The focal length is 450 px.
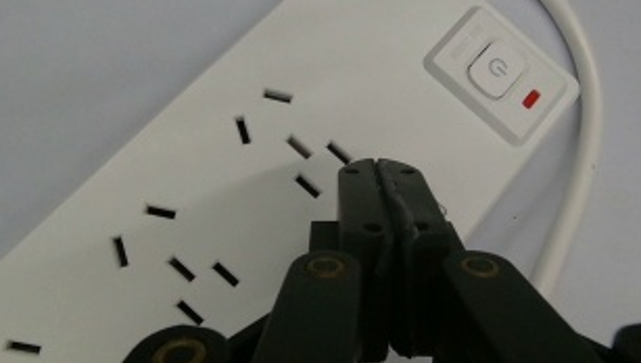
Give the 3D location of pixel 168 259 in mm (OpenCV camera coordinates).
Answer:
(-39, 20, 117)

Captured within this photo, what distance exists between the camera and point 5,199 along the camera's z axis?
5.52 inches

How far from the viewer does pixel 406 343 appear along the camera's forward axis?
79 mm

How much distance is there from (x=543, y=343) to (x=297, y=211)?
0.076m

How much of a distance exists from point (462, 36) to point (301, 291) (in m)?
0.101

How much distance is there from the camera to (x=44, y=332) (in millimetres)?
111

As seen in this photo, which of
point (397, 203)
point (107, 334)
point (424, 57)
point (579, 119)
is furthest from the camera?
point (579, 119)

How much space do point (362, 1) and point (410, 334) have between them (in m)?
0.101

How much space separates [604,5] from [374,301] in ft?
0.541

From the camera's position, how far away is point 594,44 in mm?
168

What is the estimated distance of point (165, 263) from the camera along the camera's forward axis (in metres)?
0.116

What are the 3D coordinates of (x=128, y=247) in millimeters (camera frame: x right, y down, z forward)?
(-48, 17, 117)

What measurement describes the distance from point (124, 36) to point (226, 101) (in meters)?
0.054

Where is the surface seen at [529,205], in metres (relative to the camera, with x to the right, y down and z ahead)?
(0.073, 0.008, 0.153)

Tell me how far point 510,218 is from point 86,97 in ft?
0.475

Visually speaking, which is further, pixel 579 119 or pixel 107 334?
pixel 579 119

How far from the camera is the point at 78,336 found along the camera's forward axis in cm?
11.1

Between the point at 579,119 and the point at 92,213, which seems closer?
the point at 92,213

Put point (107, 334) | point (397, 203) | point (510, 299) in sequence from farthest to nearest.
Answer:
point (107, 334) → point (397, 203) → point (510, 299)

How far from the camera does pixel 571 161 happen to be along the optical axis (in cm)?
15.8

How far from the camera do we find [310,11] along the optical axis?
0.135m

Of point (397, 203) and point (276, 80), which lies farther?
point (276, 80)

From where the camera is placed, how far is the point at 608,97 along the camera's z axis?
16.4 cm
